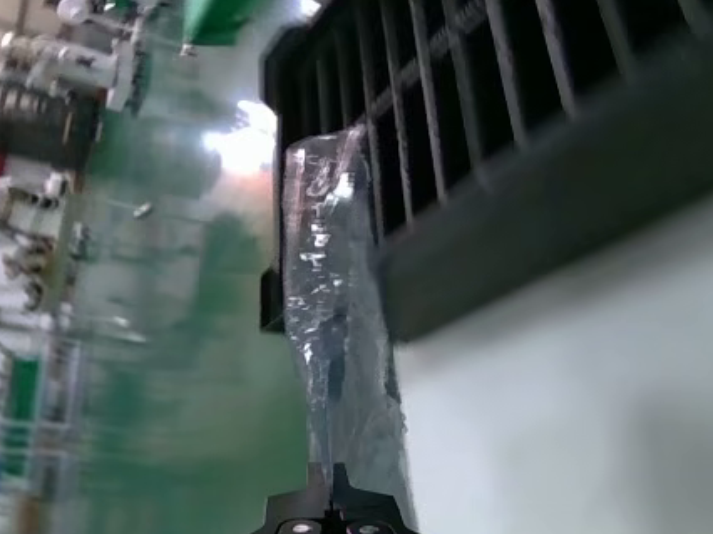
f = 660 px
### between the surface at (0, 99) and the surface at (566, 504) which is further from camera
the surface at (0, 99)

### In this picture, how far from the camera is the surface at (210, 392)?
359.8 centimeters

### Let me know whether the surface at (661, 318) is farther from the camera than 25 centimeters.
yes

### Which lies at the greater depth: the surface at (231, 84) or the surface at (502, 231)?
the surface at (231, 84)

